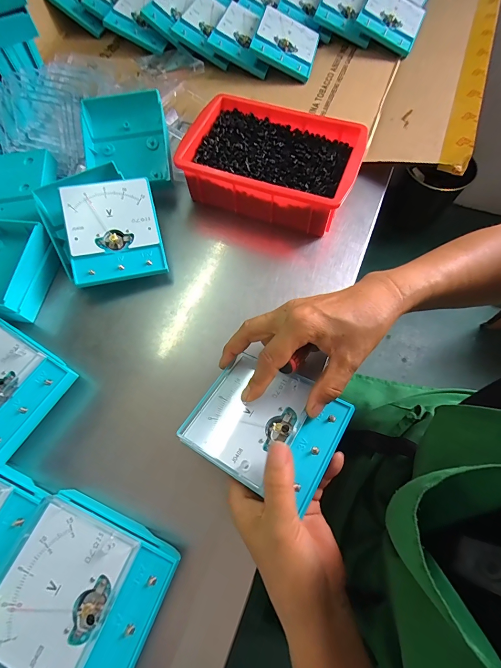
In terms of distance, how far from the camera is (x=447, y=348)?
111.5cm

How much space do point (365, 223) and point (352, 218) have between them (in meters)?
0.017

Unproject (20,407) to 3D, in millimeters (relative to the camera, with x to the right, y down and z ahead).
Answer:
(-208, 66, 284)

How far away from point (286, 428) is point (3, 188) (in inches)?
17.33

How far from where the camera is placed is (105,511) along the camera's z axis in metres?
0.264

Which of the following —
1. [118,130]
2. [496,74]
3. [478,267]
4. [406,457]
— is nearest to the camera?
[478,267]

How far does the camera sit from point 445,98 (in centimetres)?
42.2

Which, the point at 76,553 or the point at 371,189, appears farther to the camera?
the point at 371,189

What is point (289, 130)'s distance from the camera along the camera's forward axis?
40.1cm

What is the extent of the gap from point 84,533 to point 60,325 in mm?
211

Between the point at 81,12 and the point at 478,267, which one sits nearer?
the point at 478,267

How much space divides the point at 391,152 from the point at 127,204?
338 mm

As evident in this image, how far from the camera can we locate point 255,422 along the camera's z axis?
0.264m

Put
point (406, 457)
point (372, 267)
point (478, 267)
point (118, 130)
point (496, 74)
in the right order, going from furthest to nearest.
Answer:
point (372, 267) → point (496, 74) → point (118, 130) → point (406, 457) → point (478, 267)

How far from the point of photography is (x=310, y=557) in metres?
0.204

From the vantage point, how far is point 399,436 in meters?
0.373

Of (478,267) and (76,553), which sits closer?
(76,553)

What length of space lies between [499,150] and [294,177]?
4.485 feet

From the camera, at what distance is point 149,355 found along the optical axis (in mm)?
335

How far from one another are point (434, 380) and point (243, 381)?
1.027 meters

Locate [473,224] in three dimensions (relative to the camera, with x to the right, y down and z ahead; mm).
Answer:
(952, -468, 1347)

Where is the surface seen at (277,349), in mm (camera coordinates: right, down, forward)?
(21, 12, 245)

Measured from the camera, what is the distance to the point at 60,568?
9.12 inches
